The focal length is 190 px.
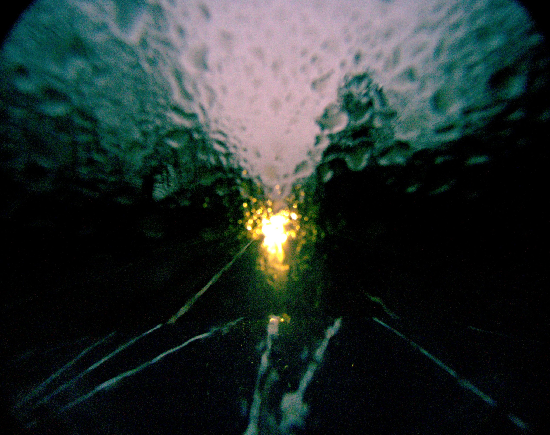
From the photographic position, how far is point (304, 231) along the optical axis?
19510mm

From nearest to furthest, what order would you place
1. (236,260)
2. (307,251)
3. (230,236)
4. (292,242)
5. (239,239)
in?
(236,260) < (307,251) < (292,242) < (239,239) < (230,236)

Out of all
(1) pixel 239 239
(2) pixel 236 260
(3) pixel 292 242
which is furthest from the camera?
(1) pixel 239 239

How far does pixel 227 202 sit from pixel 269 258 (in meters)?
32.2

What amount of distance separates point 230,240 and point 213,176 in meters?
19.4

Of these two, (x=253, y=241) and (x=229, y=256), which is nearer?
(x=229, y=256)

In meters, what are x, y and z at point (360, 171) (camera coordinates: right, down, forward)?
(14.95, -8.47, 34.04)

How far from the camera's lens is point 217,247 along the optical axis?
36.4 ft

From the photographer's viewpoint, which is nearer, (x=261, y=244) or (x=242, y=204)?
(x=261, y=244)

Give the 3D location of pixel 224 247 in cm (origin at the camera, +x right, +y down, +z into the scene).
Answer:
(-305, 162, 1140)

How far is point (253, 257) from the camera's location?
26.7 feet

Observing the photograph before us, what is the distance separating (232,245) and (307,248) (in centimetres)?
482

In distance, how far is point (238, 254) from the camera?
897 cm

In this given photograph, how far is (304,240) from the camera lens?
42.1ft

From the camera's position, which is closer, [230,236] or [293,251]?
[293,251]

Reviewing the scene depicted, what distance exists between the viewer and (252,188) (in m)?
76.9

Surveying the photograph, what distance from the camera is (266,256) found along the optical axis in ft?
26.9

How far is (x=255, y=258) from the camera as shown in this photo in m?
7.91

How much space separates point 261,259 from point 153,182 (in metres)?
11.6

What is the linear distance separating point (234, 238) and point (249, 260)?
8.13 meters

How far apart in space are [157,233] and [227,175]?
22.5 m

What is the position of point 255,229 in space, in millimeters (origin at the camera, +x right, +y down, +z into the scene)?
(-2802, 1317, 26690)

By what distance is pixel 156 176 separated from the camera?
14338mm
